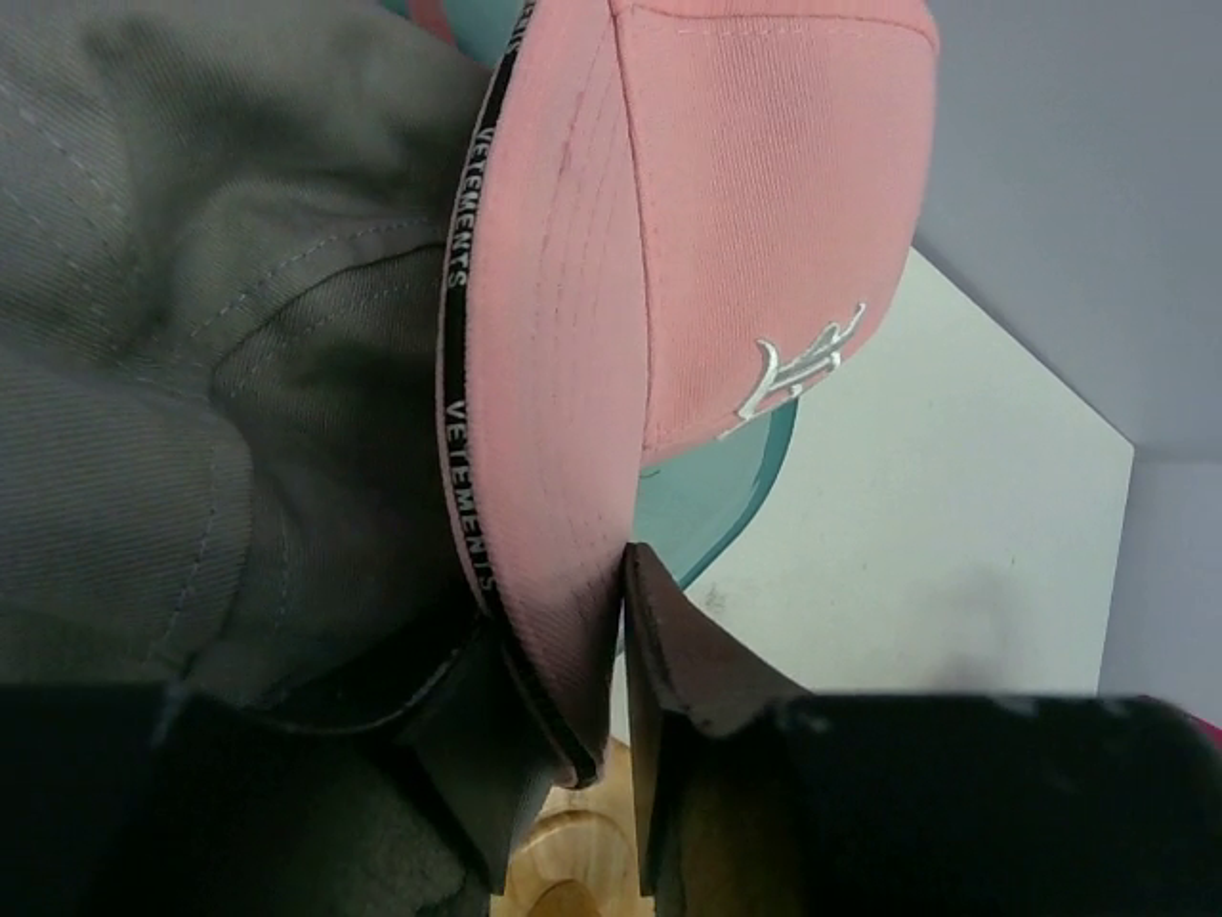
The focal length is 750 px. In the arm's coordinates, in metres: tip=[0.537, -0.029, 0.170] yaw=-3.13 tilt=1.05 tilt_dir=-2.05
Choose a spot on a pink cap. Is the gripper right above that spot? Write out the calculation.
Pink cap: pixel (694, 180)
Spot straight below the gripper: (322, 508)
Error right in the picture ~ 0.013 m
Error up in the picture ~ 0.072 m
Picture right, in the arm's axes = (cos(yaw), sin(yaw)) = (cos(-3.13), sin(-3.13)) = (-1.000, -0.012)
Picture up, in the arm's axes = (-sin(yaw), cos(yaw)) = (0.012, -1.000)
Move = error right * picture right + error up * picture up = 0.013 * (-1.000, -0.012) + 0.072 * (0.012, -1.000) = (-0.012, -0.072) m
Target = tip + move = (0.537, -0.029) + (-0.012, -0.072) = (0.525, -0.101) m
Length of the move = sqrt((-0.012)**2 + (-0.072)**2) = 0.073 m
Lined up (within 0.02 m)? 0.073 >= 0.02, so no
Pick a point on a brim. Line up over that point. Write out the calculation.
Brim: pixel (545, 352)
Spot straight below the gripper: (322, 508)
Error right in the picture ~ -0.026 m (as if seen from straight overhead; perspective puts the point's pixel right of the landing spot)
Error up in the picture ~ 0.035 m
Picture right, in the arm's axes = (cos(yaw), sin(yaw)) = (cos(-3.13), sin(-3.13)) = (-1.000, -0.012)
Picture up, in the arm's axes = (-sin(yaw), cos(yaw)) = (0.012, -1.000)
Move = error right * picture right + error up * picture up = -0.026 * (-1.000, -0.012) + 0.035 * (0.012, -1.000) = (0.026, -0.035) m
Target = tip + move = (0.537, -0.029) + (0.026, -0.035) = (0.563, -0.064) m
Length of the move = sqrt(0.026**2 + (-0.035)**2) = 0.044 m
Lined up already (within 0.02 m)? 0.044 >= 0.02, so no
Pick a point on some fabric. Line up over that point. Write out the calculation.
Fabric: pixel (231, 172)
Spot straight below the gripper: (322, 508)
Error right in the picture ~ -0.060 m
Error up in the picture ~ 0.066 m
Picture right, in the arm's axes = (cos(yaw), sin(yaw)) = (cos(-3.13), sin(-3.13)) = (-1.000, -0.012)
Picture up, in the arm's axes = (-sin(yaw), cos(yaw)) = (0.012, -1.000)
Move = error right * picture right + error up * picture up = -0.060 * (-1.000, -0.012) + 0.066 * (0.012, -1.000) = (0.061, -0.065) m
Target = tip + move = (0.537, -0.029) + (0.061, -0.065) = (0.598, -0.094) m
Length of the move = sqrt(0.061**2 + (-0.065)**2) = 0.089 m
Lined up already (within 0.02 m)? 0.089 >= 0.02, so no
